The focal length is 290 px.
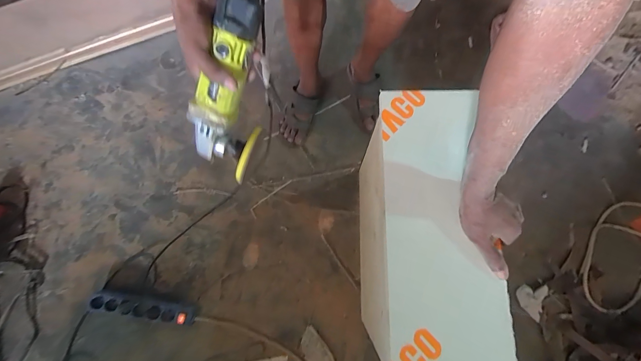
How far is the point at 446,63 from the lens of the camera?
1055 millimetres

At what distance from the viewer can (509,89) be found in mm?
299

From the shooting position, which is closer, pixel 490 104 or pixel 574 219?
pixel 490 104

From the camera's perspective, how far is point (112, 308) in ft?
2.787

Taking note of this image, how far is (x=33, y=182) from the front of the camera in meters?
0.991

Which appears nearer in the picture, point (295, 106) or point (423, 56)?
point (295, 106)

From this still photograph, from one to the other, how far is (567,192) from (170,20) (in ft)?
5.103

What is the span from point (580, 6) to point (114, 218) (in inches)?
45.70

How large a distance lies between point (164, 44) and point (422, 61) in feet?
3.172

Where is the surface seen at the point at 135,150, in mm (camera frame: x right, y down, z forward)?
(-642, -104, 1005)

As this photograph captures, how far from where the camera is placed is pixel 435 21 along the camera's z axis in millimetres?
1093

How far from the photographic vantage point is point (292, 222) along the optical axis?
0.937 metres

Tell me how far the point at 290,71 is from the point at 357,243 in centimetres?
61.5

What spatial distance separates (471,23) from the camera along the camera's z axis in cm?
108.8

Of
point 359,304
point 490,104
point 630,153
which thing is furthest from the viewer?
point 630,153

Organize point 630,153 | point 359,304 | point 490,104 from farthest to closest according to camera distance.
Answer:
point 630,153 > point 359,304 > point 490,104

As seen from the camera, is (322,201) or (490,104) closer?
(490,104)

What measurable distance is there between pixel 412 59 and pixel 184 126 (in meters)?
0.847

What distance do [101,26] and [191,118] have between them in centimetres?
105.1

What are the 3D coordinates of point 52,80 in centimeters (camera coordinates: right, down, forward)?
(-101.2, -37.5, 109.2)

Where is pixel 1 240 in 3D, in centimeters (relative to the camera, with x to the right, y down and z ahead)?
(-101.5, 19.0, 92.3)

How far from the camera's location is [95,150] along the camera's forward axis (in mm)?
1013

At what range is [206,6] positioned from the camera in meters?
0.368
